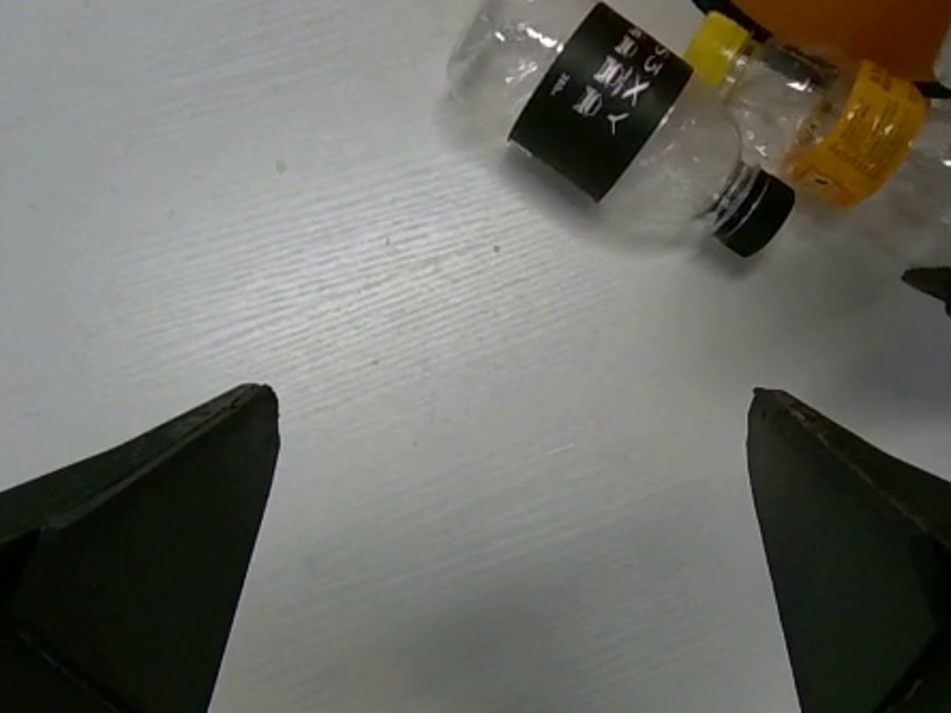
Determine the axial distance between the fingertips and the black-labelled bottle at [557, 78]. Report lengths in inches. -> 6.6
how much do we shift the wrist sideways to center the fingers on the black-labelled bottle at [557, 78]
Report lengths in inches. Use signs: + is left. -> -0.4
